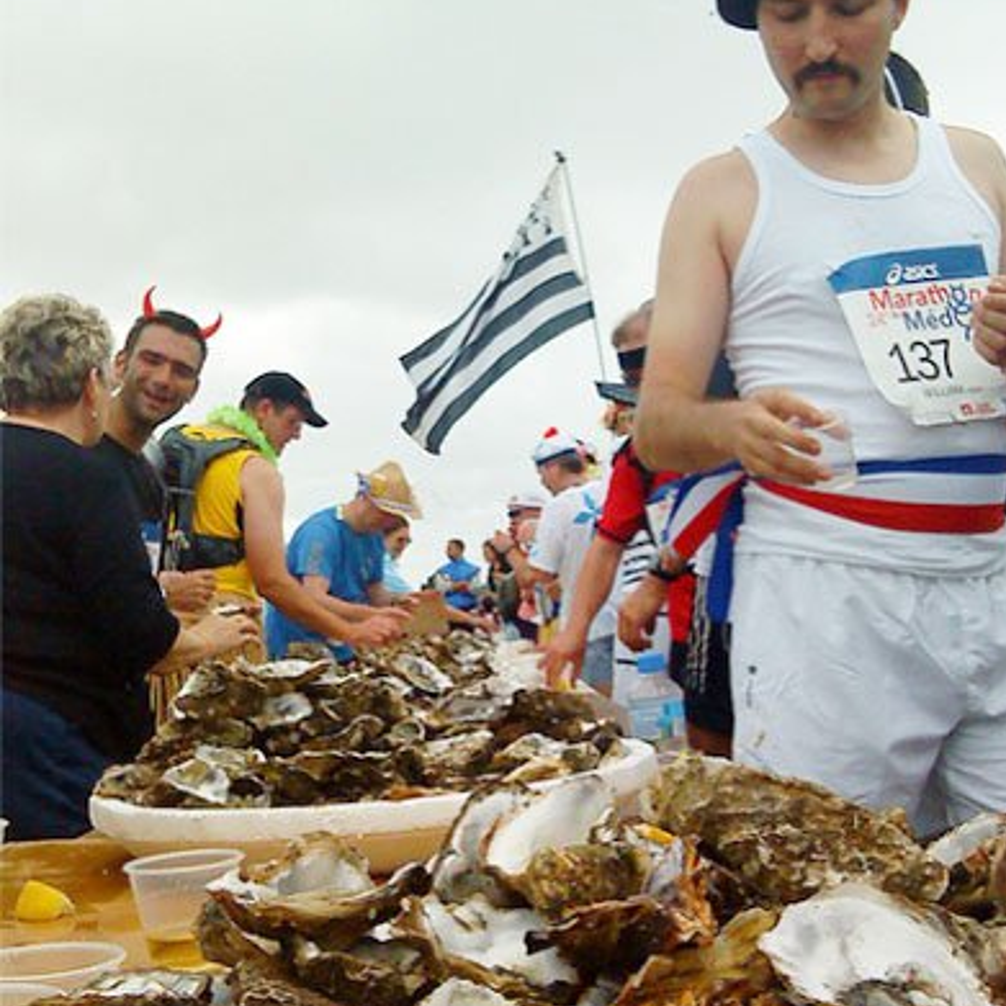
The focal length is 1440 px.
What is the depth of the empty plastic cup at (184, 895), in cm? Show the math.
Opposite edges: (124, 867), (242, 866)
Real size: about 11.5 cm
Size in pixels = sqrt((242 - 124)^2 + (867 - 866)^2) = 118 px
Distance = focal length * real size / size in pixels = 1440 * 11.5 / 118 = 140.3 cm
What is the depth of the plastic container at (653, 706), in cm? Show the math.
Opposite edges: (650, 650), (659, 749)
Real size: about 29.1 cm
Size in pixels = sqrt((659 - 650)^2 + (749 - 650)^2) = 99 px
Distance = focal length * real size / size in pixels = 1440 * 29.1 / 99 = 423.3 cm
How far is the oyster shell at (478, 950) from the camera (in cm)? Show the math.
Opposite edges: (400, 917), (577, 971)
Real size: about 10.4 cm
Size in pixels = sqrt((577 - 400)^2 + (971 - 917)^2) = 185 px
Distance = focal length * real size / size in pixels = 1440 * 10.4 / 185 = 81.0 cm
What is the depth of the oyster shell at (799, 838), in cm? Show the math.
Opposite edges: (649, 800), (948, 883)
Real size: about 20.0 cm
Size in pixels = sqrt((948 - 649)^2 + (883 - 800)^2) = 310 px
Distance = focal length * real size / size in pixels = 1440 * 20.0 / 310 = 92.9 cm
